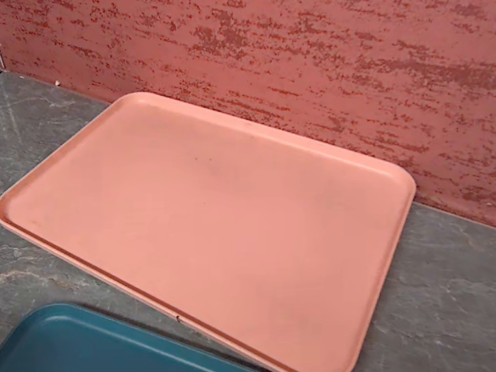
The bare pink tray has a depth from the camera of 461 mm.
In the real world, the longest dimension of the bare pink tray is about 384 mm.
